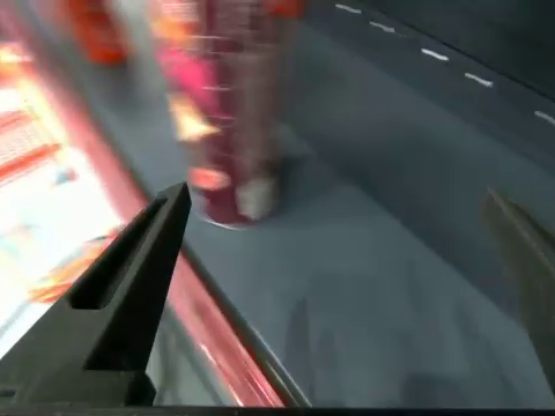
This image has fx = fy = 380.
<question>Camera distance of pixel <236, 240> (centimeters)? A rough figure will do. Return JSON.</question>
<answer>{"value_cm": 30}</answer>
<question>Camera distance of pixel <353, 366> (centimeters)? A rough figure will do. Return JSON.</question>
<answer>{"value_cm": 24}</answer>
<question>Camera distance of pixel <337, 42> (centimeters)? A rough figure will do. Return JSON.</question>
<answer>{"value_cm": 44}</answer>
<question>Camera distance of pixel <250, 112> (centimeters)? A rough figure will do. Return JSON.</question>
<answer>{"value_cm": 23}</answer>
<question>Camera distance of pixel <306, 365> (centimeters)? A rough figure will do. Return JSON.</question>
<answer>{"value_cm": 24}</answer>
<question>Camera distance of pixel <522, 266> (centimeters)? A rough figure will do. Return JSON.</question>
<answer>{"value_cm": 10}</answer>
